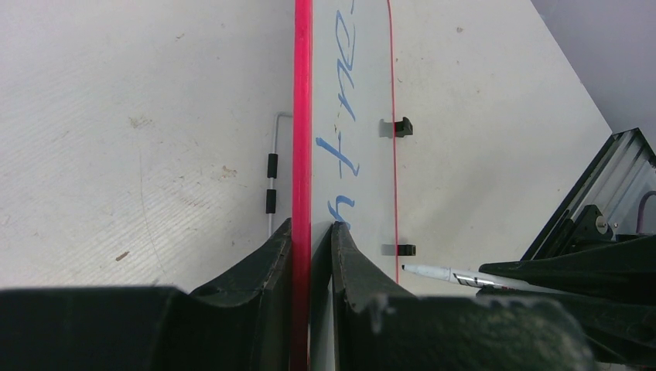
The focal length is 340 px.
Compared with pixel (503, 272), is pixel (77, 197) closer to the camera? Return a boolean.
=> False
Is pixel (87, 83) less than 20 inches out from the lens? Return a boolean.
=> True
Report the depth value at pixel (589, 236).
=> Around 21.0 inches.
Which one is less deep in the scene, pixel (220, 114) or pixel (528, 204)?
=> Pixel (220, 114), I think.
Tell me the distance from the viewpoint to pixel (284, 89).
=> 15.2 inches, roughly.
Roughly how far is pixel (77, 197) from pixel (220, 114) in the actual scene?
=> Around 6.1 inches, point to point.
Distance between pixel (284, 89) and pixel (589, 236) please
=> Estimated: 21.0 inches.
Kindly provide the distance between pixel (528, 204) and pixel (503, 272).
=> The distance is about 14.2 inches.
